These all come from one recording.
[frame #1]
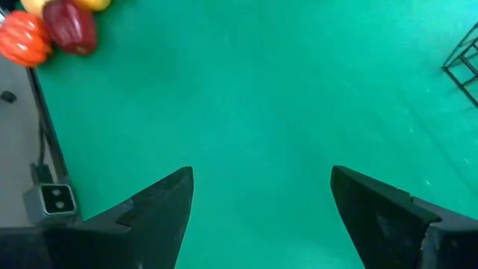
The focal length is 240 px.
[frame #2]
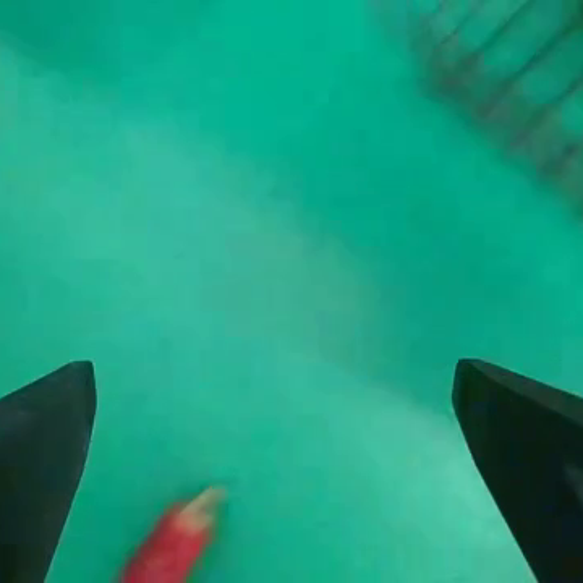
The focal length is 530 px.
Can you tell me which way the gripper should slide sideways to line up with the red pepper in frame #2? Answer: left
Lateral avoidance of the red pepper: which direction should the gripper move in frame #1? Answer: right
